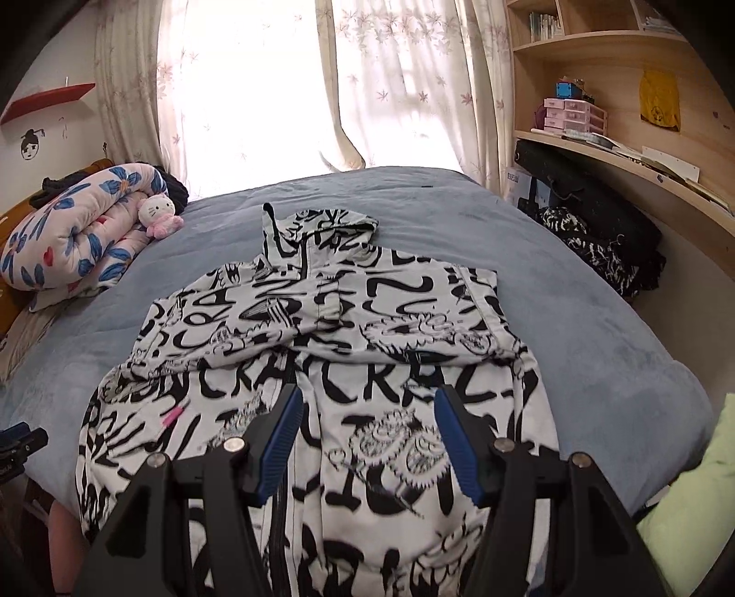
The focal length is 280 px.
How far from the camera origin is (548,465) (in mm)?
63

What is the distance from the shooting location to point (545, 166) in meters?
0.82

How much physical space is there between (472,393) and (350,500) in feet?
0.55

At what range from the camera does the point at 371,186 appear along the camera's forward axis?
0.95 meters

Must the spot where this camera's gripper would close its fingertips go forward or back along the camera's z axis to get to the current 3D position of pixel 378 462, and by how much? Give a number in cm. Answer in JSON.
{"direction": "forward", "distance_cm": 7.5}

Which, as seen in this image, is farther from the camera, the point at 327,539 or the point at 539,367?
the point at 539,367

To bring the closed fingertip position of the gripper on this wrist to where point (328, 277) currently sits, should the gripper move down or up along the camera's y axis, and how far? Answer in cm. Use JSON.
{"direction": "up", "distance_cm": 10.2}

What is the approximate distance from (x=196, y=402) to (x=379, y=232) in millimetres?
518

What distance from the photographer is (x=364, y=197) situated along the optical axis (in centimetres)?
83.6

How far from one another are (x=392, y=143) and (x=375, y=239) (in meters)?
0.85

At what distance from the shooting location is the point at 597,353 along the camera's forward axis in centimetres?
28.6

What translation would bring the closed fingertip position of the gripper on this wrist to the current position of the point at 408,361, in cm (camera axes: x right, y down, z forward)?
(4.5, 1.5, 18.9)

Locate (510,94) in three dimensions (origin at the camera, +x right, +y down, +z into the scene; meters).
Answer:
(0.646, -1.007, 0.857)

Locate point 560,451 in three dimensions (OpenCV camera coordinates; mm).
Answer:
(176, 123, 192)

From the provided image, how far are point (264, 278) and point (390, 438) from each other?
1.305 feet

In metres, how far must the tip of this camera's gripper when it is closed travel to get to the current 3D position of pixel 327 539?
0.12

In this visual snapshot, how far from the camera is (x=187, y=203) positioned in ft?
3.75

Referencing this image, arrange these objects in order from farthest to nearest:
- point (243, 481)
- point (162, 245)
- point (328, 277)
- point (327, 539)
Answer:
point (162, 245) > point (328, 277) > point (327, 539) > point (243, 481)

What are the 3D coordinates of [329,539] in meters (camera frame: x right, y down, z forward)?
(-0.027, 0.152, 0.146)

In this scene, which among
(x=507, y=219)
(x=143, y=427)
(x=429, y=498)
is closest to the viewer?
(x=429, y=498)

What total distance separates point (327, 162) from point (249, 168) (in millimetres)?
387

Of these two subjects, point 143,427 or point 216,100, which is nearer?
point 143,427

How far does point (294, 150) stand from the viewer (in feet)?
3.70

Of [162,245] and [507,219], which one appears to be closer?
[507,219]

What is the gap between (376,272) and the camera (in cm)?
48.4

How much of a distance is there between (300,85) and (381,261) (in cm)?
106.0

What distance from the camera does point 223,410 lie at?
0.28 meters
